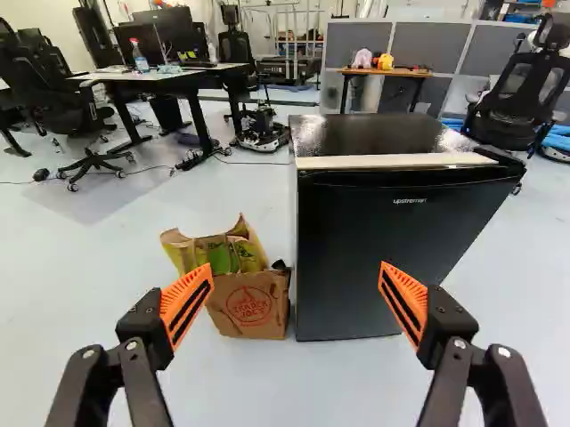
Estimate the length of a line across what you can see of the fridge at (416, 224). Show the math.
Actual size ≈ 45.4 cm
Endpoints: (294, 228), (487, 222)
Apparent size = sqrt((487 - 294)^2 + (228 - 222)^2) = 193 px
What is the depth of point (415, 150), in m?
0.48
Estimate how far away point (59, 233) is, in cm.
143.7
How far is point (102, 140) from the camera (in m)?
2.75
